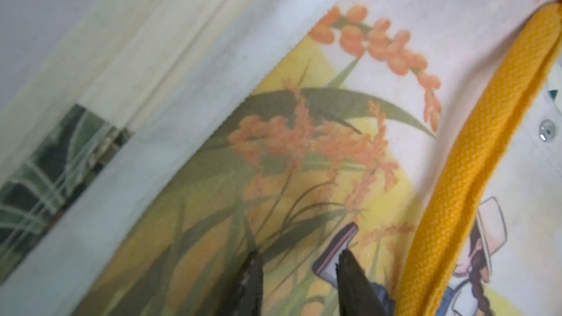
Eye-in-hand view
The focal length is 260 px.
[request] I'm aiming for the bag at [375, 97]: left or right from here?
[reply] right
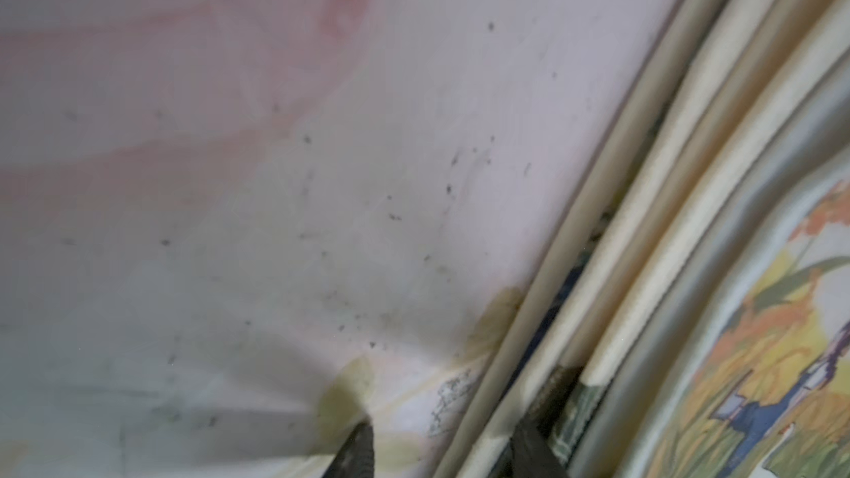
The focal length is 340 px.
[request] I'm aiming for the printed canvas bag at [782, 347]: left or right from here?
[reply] right
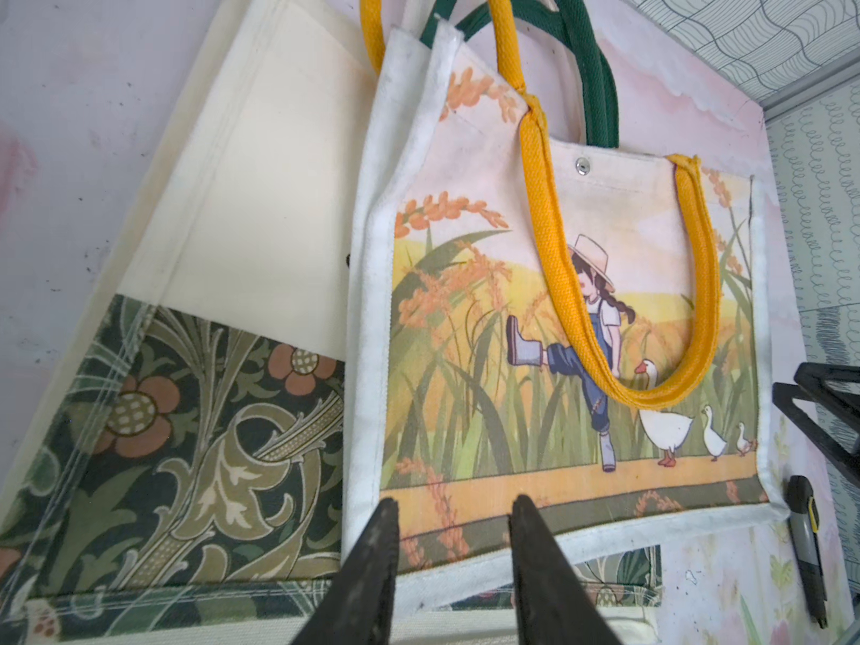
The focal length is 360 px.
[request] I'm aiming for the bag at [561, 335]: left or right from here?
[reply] right
